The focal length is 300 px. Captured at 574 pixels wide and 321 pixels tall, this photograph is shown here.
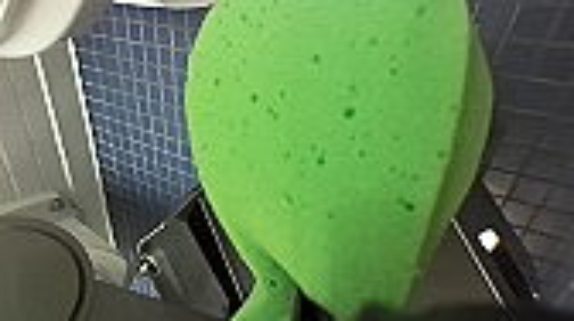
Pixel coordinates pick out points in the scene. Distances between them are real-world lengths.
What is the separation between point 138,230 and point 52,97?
561 millimetres

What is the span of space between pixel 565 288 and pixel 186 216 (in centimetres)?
73.0

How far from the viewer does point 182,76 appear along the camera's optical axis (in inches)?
30.56

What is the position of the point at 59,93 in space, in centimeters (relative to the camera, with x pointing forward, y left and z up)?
(95.4, 70.5, 22.3)

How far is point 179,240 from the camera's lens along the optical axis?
0.59m

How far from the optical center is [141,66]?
0.83m

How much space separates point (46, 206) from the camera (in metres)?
0.99

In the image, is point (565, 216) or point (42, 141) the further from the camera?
point (42, 141)

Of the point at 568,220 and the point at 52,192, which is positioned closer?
the point at 568,220

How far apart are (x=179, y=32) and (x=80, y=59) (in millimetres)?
450

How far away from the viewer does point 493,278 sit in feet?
1.07

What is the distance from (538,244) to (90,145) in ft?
4.29

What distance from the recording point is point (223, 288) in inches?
22.13

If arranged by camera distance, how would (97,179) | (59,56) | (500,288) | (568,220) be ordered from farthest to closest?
1. (97,179)
2. (59,56)
3. (568,220)
4. (500,288)

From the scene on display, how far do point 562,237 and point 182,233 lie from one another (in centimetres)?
69.4

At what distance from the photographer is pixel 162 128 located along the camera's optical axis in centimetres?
89.4

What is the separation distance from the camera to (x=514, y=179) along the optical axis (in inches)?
20.94

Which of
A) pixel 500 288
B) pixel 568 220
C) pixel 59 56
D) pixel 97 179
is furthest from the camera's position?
pixel 97 179

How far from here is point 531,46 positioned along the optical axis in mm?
445

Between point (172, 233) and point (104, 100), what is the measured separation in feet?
2.06

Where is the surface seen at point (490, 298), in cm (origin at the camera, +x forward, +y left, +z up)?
(32.7, -23.3, -15.0)

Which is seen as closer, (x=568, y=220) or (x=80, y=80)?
(x=568, y=220)

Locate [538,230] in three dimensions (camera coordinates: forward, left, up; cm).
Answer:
(54.5, -47.7, -12.4)
